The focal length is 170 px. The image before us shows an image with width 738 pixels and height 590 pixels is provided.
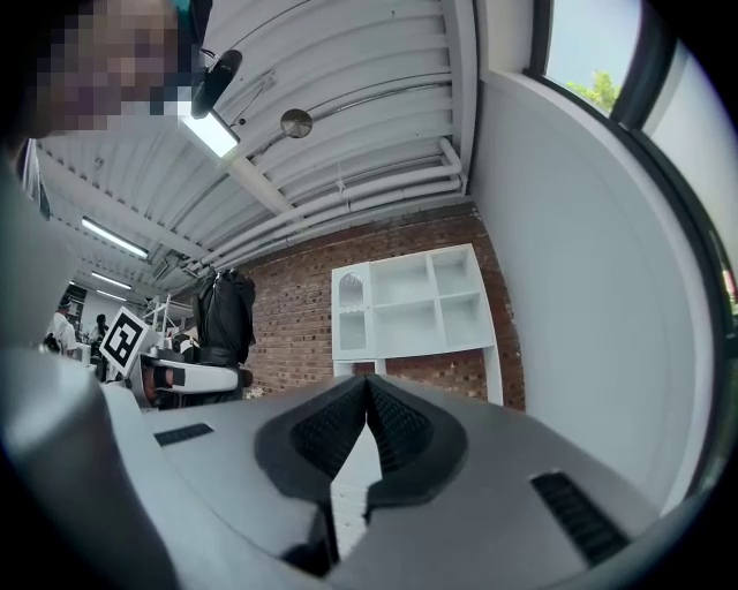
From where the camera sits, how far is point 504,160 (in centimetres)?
76.3

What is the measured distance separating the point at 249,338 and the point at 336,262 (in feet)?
4.908

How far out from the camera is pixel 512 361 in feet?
3.268

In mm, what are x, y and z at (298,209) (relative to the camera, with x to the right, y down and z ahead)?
(-649, -768, 1410)

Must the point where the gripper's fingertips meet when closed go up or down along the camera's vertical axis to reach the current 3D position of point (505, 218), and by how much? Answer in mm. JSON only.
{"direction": "up", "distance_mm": 582}

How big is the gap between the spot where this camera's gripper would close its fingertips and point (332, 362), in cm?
142.5

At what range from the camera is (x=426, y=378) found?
1155 millimetres

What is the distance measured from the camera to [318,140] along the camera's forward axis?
1.131 metres

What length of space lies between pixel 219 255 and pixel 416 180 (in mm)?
2663

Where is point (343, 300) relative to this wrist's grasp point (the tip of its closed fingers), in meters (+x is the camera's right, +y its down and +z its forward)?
(-0.177, -0.013, 1.060)

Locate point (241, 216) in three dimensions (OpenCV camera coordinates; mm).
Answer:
(-1617, -986, 1787)

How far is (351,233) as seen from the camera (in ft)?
5.619

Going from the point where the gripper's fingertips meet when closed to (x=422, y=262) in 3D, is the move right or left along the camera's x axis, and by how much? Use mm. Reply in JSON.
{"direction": "right", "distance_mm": 379}

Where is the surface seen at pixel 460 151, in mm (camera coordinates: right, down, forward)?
(727, -1149, 1070)

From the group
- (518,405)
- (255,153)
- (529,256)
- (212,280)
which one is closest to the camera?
(212,280)

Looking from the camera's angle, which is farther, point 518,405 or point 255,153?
point 255,153

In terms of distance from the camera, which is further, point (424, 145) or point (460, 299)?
point (424, 145)

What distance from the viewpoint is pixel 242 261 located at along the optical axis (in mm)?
2157

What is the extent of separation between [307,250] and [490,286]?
1802 millimetres

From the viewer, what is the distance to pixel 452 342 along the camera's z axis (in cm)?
110.4

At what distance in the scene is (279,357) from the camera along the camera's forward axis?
5.141 ft

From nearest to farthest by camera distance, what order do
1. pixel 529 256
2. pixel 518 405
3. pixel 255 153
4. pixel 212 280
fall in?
pixel 212 280, pixel 529 256, pixel 518 405, pixel 255 153

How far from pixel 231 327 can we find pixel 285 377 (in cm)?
163.3

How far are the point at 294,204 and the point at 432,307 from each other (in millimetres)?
1826

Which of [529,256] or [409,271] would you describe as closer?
[529,256]

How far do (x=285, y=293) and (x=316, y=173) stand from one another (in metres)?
1.268

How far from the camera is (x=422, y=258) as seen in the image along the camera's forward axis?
3.767 feet
